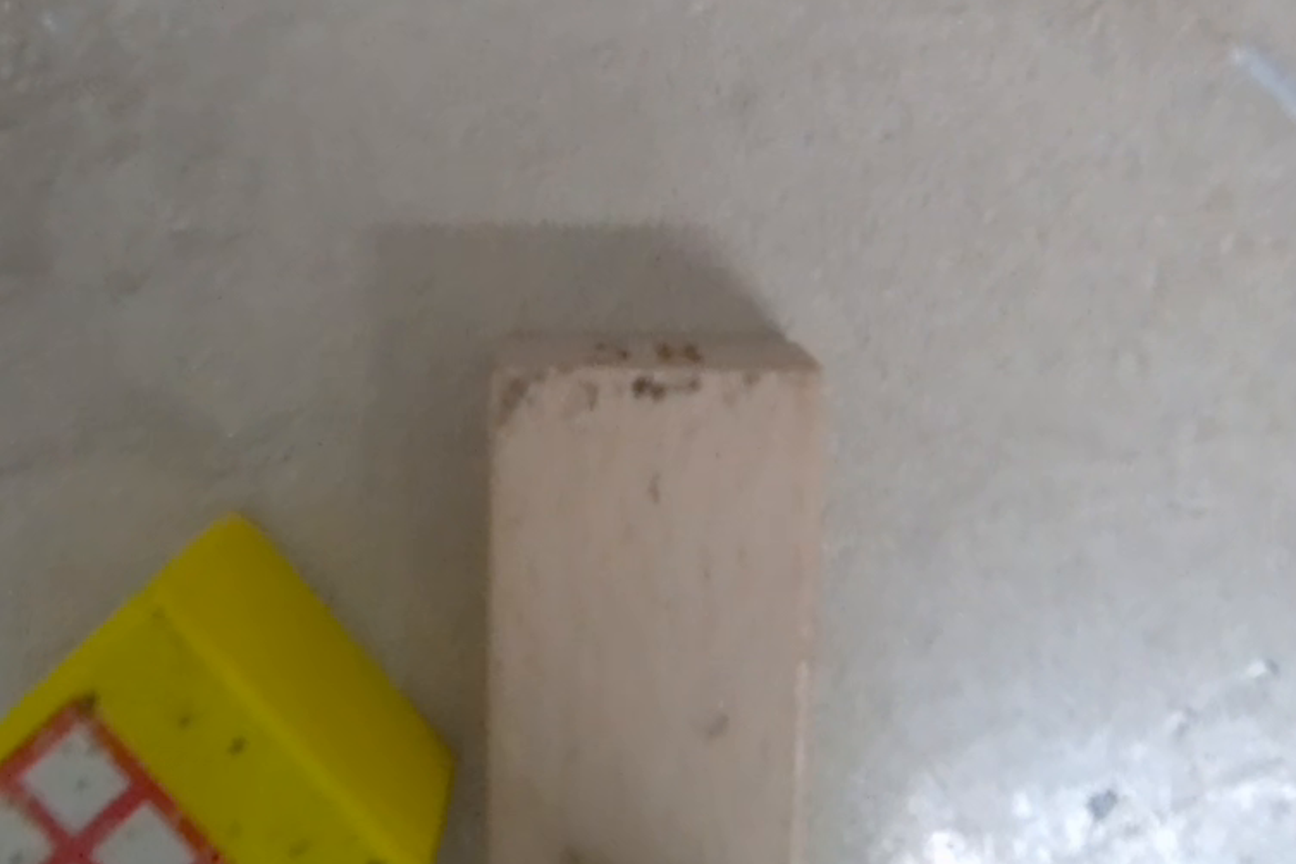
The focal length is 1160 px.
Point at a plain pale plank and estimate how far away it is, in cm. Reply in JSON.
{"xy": [658, 444], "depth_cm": 8.3}
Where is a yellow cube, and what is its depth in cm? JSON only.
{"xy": [164, 854], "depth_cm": 8.1}
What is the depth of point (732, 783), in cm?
8.5
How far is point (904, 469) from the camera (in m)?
0.099
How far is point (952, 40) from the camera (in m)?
0.095
